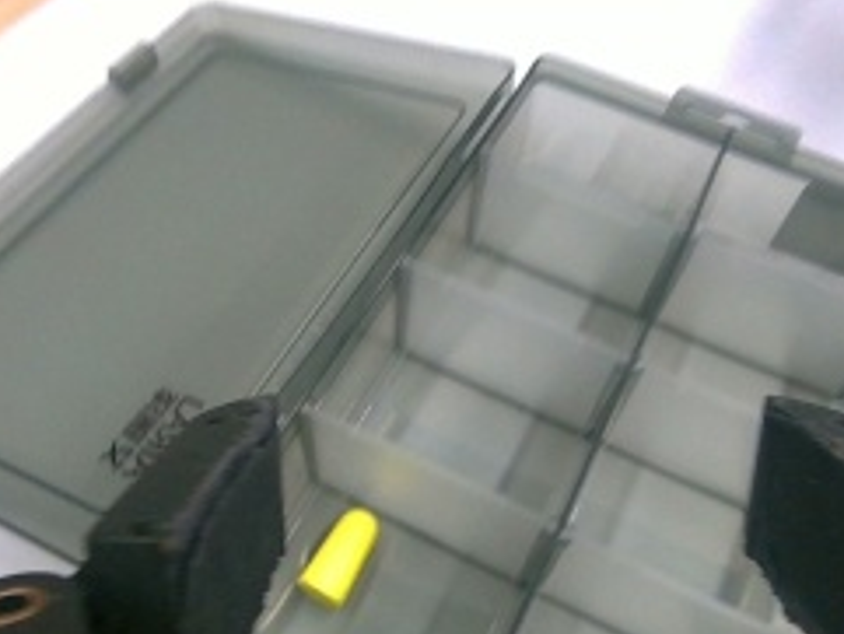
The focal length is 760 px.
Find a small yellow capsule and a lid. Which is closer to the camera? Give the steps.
Small yellow capsule: pixel (330, 576), depth ≈ 18.3 cm
Lid: pixel (127, 288), depth ≈ 23.4 cm
Depths: 18.3 < 23.4
Closer to the camera: small yellow capsule
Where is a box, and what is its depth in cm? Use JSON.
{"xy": [520, 278], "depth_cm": 24.9}
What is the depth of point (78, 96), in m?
0.279
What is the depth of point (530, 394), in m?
0.216
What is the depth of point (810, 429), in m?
0.089
